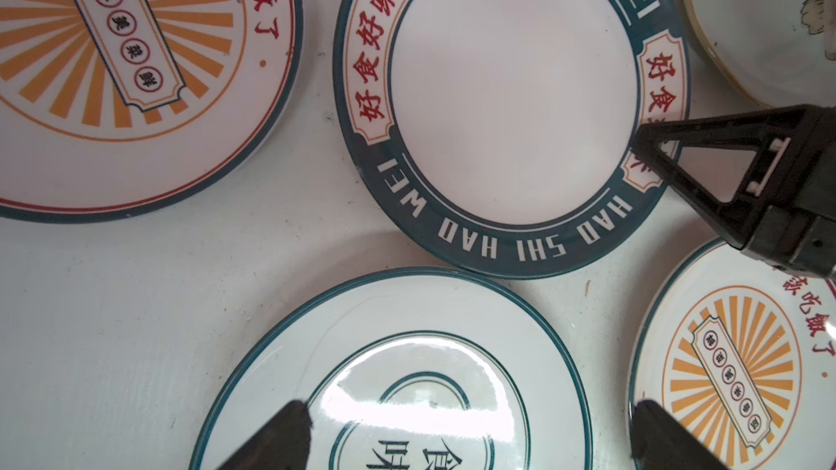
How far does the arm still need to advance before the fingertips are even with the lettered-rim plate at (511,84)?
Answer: 16.8 centimeters
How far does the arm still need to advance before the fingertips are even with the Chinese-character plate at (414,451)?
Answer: 6.1 centimeters
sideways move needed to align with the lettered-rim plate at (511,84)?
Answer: 2.5 centimeters to the right
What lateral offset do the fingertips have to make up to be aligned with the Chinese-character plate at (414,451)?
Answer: 3.0 centimeters to the left
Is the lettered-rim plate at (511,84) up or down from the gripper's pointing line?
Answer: up
